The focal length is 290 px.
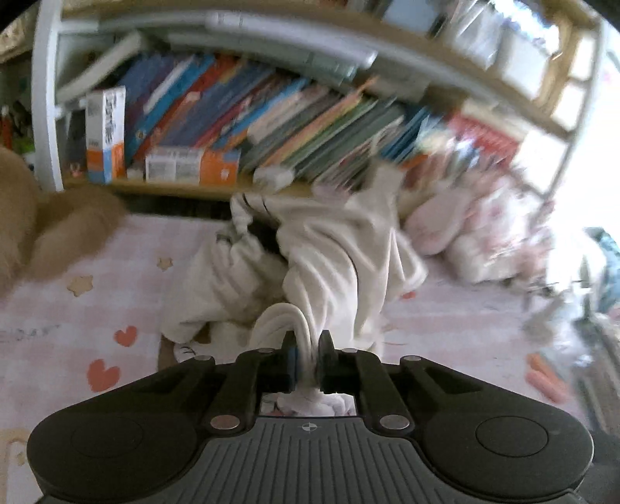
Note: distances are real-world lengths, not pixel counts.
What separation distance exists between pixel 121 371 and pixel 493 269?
0.541 m

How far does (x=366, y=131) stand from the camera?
0.454 meters

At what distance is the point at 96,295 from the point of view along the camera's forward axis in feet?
0.819

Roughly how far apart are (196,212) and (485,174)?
18.94 inches

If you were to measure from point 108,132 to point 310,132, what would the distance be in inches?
12.81

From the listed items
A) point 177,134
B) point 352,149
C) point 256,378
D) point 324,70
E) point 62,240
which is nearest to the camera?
point 256,378

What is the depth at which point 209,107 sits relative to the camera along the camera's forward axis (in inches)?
15.38

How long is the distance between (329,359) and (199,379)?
0.045 meters

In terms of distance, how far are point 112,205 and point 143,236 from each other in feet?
0.236

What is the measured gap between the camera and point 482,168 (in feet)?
1.458

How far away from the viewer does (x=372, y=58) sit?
0.296m

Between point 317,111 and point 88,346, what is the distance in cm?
45.7

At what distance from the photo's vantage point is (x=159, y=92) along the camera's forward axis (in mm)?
354

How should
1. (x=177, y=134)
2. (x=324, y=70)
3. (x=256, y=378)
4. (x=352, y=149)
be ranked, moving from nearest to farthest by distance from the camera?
(x=256, y=378)
(x=324, y=70)
(x=177, y=134)
(x=352, y=149)

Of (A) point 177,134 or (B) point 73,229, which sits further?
(A) point 177,134

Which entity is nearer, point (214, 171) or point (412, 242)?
point (214, 171)

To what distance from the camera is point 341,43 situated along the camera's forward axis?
0.279 m

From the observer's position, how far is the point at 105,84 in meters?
0.300

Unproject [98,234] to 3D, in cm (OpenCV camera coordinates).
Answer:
(-27.8, -4.4, 30.4)

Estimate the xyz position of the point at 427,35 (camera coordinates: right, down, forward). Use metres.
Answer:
(0.165, -0.329, 0.286)

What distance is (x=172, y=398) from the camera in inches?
2.51

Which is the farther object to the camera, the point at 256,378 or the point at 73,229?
the point at 73,229

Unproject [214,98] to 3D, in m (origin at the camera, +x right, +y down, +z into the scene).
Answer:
(-0.151, -0.267, 0.384)
